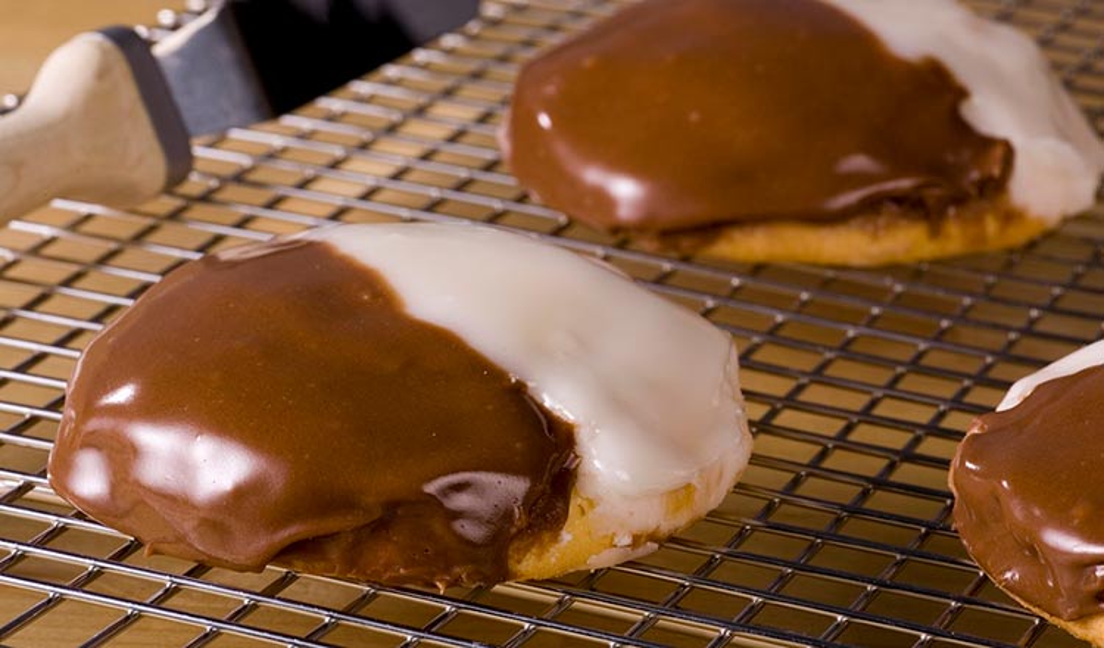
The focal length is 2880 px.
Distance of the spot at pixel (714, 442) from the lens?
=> 38 centimeters
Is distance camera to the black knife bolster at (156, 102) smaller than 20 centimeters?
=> no
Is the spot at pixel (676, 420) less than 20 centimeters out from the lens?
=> no
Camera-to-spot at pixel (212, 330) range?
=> 38 centimeters
